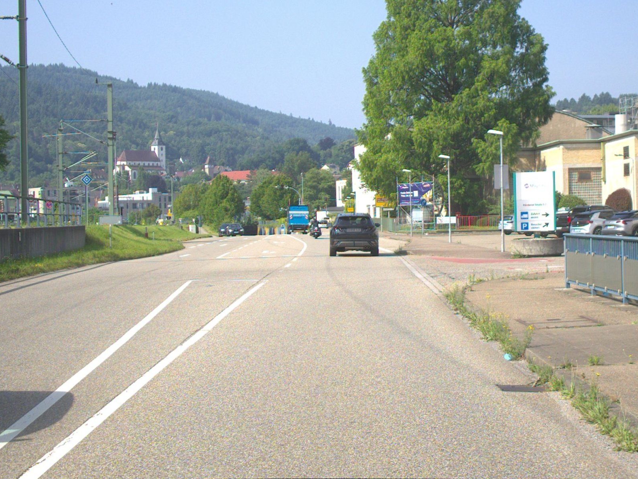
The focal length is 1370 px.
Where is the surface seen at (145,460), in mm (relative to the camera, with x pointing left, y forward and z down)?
(1110, 8772, 1402)

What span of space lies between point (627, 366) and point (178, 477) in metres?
6.12

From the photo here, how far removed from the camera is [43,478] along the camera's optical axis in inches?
322

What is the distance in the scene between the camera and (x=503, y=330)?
55.9 ft

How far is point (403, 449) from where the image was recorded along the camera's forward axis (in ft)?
30.7

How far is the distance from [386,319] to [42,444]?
468 inches

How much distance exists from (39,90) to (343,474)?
134 feet

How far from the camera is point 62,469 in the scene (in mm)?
8457

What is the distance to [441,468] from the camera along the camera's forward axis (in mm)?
8612

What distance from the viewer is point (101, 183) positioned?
7823 centimetres

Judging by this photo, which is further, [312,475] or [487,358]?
[487,358]

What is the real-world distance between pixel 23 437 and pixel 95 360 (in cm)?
529

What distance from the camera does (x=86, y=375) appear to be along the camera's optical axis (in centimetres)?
1354

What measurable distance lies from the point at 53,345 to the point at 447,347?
190 inches

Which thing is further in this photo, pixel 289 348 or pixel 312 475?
pixel 289 348

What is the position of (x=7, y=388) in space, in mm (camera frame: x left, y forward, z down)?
(2827, 12441, 1348)

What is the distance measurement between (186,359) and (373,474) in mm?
6843

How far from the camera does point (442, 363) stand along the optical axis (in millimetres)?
14891

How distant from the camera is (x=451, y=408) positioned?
11333 mm

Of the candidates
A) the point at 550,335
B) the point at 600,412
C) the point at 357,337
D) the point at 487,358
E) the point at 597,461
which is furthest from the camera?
the point at 357,337

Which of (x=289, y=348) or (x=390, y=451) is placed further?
(x=289, y=348)

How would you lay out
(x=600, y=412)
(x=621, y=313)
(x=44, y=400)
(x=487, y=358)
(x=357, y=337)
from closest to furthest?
(x=600, y=412) → (x=44, y=400) → (x=487, y=358) → (x=357, y=337) → (x=621, y=313)

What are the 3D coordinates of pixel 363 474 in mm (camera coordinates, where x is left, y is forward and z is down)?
(-275, 8427, 1437)
